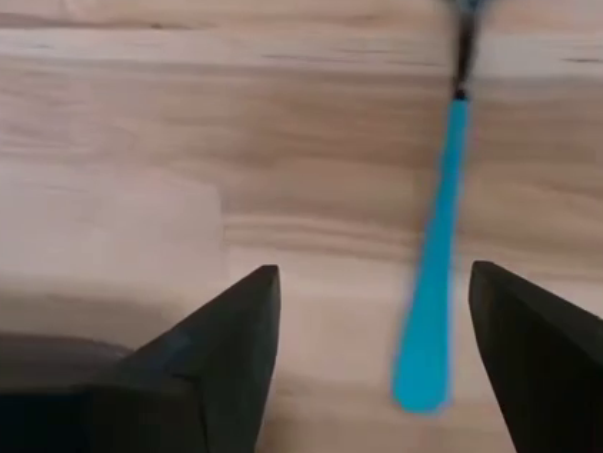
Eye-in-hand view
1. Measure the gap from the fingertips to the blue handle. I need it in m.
Something like 0.070 m.
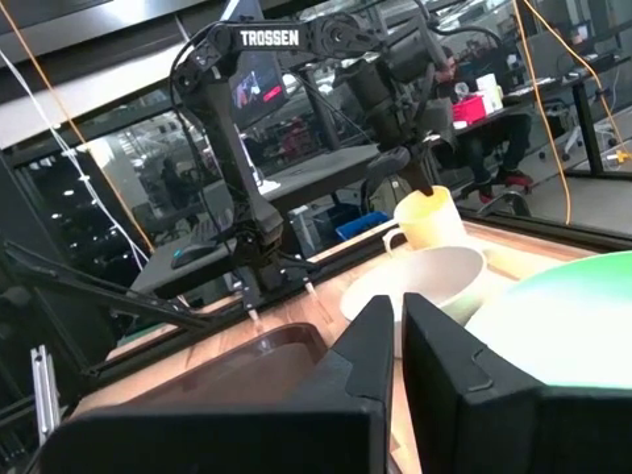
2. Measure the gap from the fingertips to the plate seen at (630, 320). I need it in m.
Something like 0.368 m.
